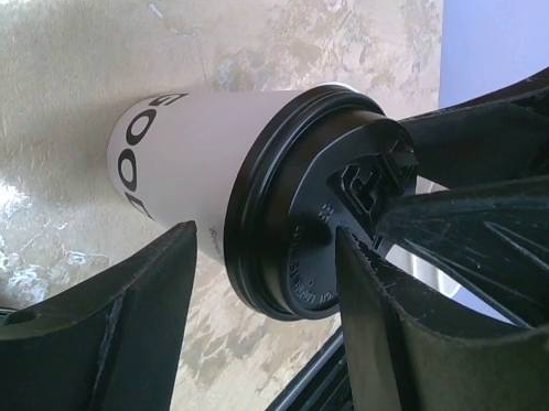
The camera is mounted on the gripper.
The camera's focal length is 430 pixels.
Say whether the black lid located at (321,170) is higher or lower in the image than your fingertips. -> Higher.
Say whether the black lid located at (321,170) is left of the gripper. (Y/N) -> N.
